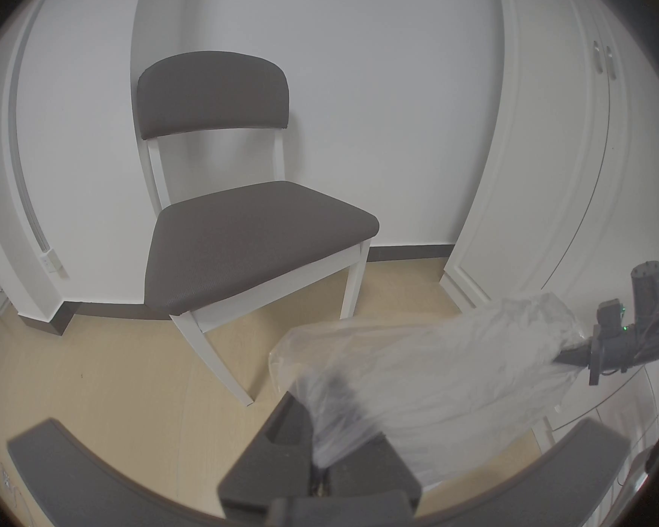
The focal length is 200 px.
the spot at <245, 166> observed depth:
24.1 in
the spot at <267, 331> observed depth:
24.9 in
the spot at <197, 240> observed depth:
9.8 in
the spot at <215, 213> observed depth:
12.8 in
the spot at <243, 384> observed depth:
18.6 in
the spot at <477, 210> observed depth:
25.3 in
